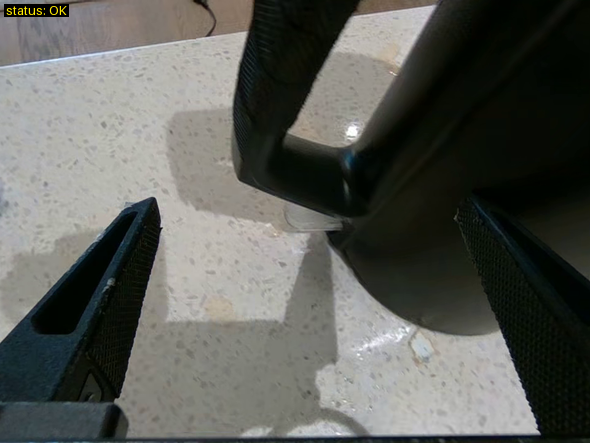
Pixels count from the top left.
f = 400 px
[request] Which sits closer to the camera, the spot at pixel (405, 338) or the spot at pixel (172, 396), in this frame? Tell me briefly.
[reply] The spot at pixel (172, 396).
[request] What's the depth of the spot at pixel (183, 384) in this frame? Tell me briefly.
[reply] The depth is 18.2 centimetres.
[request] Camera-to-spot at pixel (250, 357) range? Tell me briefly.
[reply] Close to 19.2 centimetres.
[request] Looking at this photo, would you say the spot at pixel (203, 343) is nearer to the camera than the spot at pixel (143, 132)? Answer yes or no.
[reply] Yes
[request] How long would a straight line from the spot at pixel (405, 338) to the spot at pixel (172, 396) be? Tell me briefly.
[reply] It's about 12.0 centimetres.
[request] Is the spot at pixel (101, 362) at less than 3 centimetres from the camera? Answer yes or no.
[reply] No
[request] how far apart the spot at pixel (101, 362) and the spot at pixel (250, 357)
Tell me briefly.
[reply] I get 12.2 centimetres.
